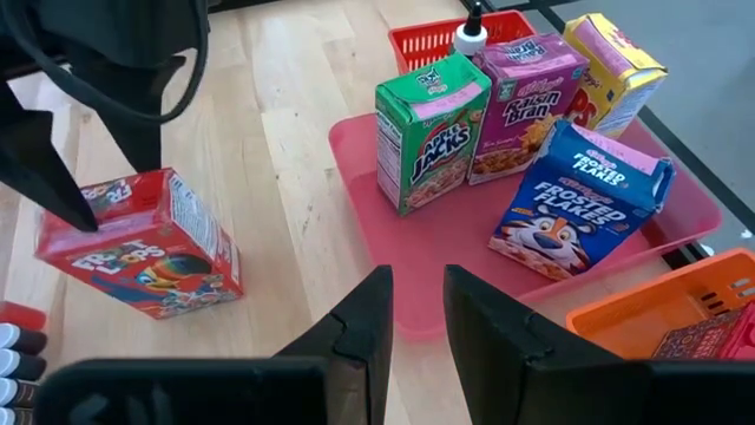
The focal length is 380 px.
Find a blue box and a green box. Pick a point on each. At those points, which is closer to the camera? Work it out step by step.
Blue box: at (593, 188), depth ≈ 22.1 cm
Green box: at (431, 102), depth ≈ 25.7 cm
Comparison: 22.1 < 25.7
Closer: blue box
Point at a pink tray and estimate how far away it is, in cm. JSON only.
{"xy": [439, 236], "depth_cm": 33.7}
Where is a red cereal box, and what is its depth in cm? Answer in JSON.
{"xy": [158, 259], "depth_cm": 23.0}
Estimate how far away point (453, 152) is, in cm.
30.5
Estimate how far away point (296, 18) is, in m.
0.506
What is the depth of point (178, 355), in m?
0.297
